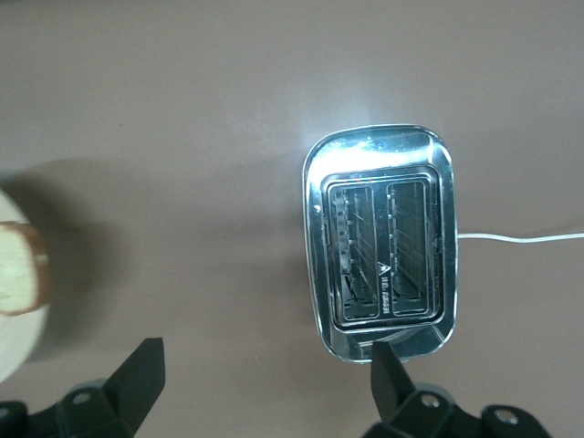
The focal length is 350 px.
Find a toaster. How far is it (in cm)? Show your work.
Location: (383, 243)
Endpoints: (306, 246), (457, 239)
Span in the image = √((457 − 306)² + (246 − 239)²) = 151 px
True span ≈ 15.5 cm
Distance from the camera = focal length × true span ÷ span in the image = 350 × 15.5 ÷ 151 = 35.9 cm
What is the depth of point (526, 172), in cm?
53.1
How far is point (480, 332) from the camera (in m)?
0.57
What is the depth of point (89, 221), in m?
0.55
